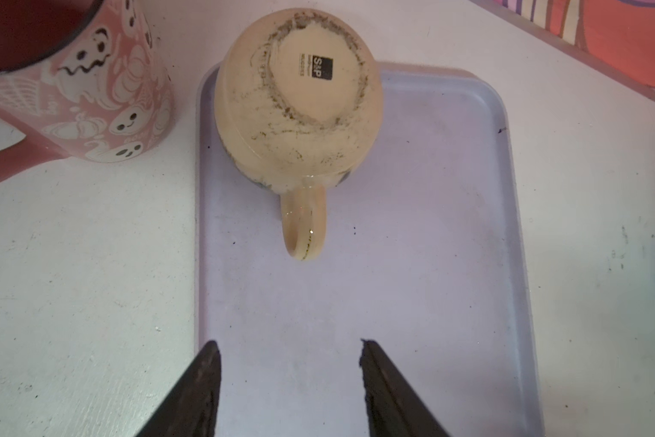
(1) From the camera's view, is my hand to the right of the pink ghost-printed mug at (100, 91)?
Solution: yes
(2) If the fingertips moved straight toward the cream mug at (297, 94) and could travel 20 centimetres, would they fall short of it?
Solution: no
